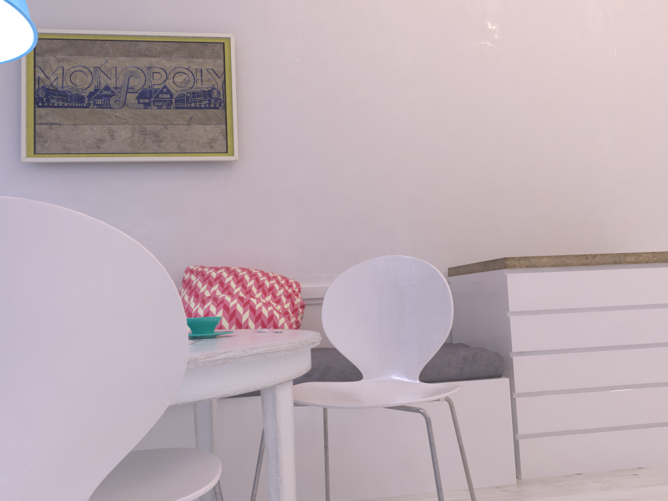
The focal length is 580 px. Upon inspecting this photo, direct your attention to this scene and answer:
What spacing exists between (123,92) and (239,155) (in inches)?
23.8

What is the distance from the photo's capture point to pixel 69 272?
0.70 m

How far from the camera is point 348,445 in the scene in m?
2.05

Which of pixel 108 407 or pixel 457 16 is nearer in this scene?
pixel 108 407

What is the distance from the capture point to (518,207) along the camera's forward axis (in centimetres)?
303

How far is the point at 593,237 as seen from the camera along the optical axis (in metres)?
3.08

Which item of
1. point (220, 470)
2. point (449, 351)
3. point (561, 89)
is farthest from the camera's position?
point (561, 89)

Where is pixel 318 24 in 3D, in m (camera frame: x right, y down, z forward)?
(-0.08, -1.16, 2.96)

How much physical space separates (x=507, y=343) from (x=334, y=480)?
84 centimetres

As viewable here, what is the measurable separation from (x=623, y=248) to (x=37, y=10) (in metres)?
3.20

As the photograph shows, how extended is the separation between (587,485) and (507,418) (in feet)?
1.17

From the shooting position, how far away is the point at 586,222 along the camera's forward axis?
3085 millimetres

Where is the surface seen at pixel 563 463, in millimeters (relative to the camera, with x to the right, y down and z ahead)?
(881, 816, 2216)

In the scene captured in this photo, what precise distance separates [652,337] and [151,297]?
7.22 ft

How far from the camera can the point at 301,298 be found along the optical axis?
2.59m

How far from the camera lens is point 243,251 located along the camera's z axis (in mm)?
2798

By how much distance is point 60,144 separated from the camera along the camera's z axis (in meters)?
2.65

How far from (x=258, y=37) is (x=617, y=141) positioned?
78.7 inches

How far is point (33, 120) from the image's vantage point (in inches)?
104

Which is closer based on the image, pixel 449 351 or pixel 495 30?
pixel 449 351

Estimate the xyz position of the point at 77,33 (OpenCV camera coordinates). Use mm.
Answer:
(-1199, -1016, 2710)

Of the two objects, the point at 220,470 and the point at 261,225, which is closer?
the point at 220,470

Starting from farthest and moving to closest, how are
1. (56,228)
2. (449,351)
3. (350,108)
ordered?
(350,108), (449,351), (56,228)
